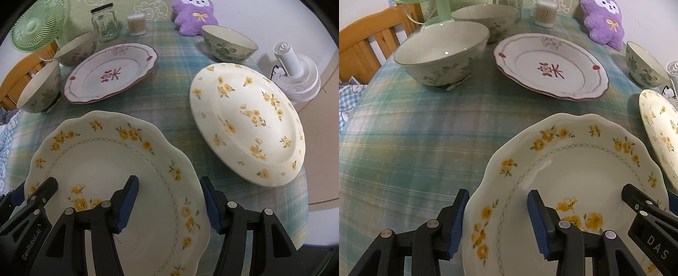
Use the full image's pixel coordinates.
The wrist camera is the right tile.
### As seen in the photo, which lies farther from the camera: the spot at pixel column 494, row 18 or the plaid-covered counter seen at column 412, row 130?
Probably the spot at pixel column 494, row 18.

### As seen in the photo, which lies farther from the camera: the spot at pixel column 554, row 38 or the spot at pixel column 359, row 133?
Probably the spot at pixel column 554, row 38.

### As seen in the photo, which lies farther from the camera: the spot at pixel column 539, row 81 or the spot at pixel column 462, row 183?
Probably the spot at pixel column 539, row 81.

